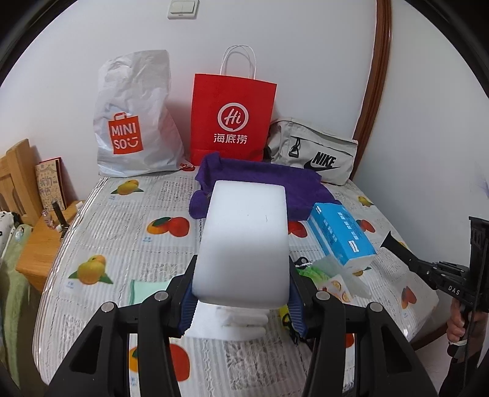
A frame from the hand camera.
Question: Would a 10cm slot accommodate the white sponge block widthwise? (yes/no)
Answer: Yes.

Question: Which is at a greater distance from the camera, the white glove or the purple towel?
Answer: purple towel

